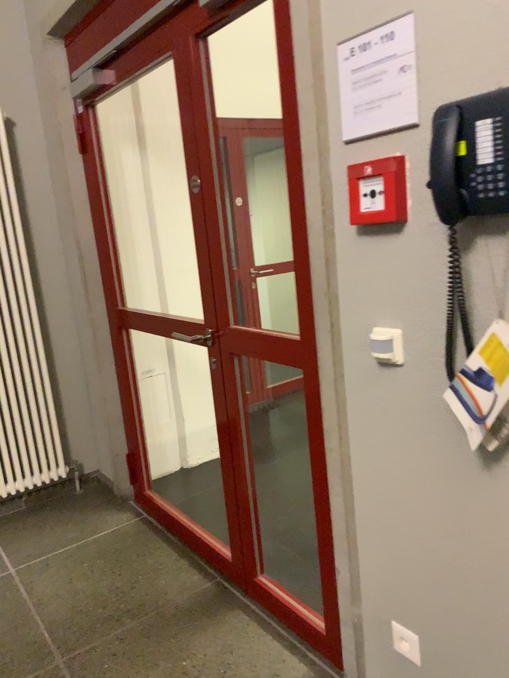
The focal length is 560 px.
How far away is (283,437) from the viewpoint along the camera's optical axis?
3779mm

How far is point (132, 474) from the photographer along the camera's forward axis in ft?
9.71

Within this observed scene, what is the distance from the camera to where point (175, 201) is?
126 inches

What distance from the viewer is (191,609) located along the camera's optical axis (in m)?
2.17

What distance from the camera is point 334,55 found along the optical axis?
4.15 feet

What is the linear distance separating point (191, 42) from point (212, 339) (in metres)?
0.99

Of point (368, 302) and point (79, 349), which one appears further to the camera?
point (79, 349)

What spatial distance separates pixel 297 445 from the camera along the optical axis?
12.0 ft

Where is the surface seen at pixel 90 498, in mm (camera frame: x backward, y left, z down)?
(-3158, 918, 937)

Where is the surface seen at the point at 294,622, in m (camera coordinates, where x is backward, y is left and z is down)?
(-1.96, -0.14, 1.02)

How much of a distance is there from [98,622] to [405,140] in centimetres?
200

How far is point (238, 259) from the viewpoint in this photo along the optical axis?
200cm

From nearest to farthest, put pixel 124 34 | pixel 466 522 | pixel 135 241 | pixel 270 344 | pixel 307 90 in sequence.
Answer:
pixel 466 522 → pixel 307 90 → pixel 270 344 → pixel 124 34 → pixel 135 241

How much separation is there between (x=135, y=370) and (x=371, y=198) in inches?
87.1

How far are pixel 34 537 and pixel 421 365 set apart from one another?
2.35m

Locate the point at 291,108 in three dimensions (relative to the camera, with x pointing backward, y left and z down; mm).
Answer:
(-1409, -96, -560)

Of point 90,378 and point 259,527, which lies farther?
point 90,378

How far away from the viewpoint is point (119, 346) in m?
2.87

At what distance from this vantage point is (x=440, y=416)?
4.00 feet

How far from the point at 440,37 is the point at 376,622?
1424 millimetres

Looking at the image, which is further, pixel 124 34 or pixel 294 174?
pixel 124 34

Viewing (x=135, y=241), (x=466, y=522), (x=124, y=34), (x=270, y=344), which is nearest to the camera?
(x=466, y=522)

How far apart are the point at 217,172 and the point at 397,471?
116 centimetres
